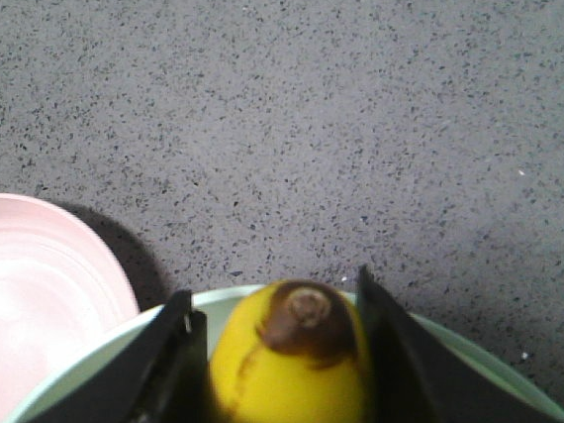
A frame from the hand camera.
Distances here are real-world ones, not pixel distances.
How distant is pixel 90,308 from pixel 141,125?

107 mm.

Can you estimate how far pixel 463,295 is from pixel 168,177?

162 mm.

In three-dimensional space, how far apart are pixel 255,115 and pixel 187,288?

103 mm.

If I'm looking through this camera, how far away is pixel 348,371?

82 mm.

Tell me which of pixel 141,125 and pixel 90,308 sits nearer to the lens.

Pixel 90,308.

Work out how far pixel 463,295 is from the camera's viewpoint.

228 mm.

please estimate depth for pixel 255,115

275 mm.

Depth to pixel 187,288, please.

246 mm.

